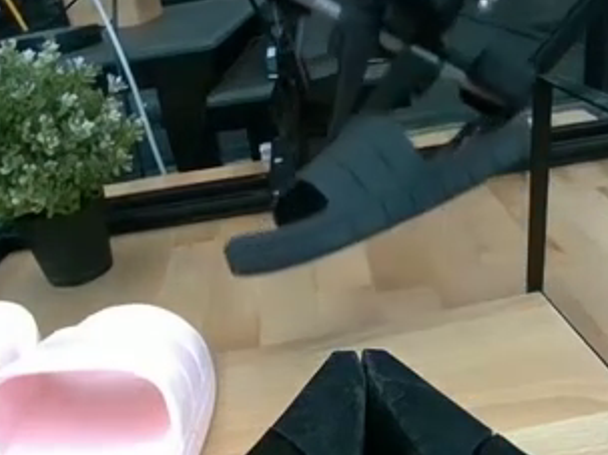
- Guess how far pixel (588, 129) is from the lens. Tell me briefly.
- Looks like 75.3 cm.
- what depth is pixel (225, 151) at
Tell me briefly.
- 105.0 cm, roughly.
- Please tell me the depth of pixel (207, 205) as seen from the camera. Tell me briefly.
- Close to 72.9 cm.
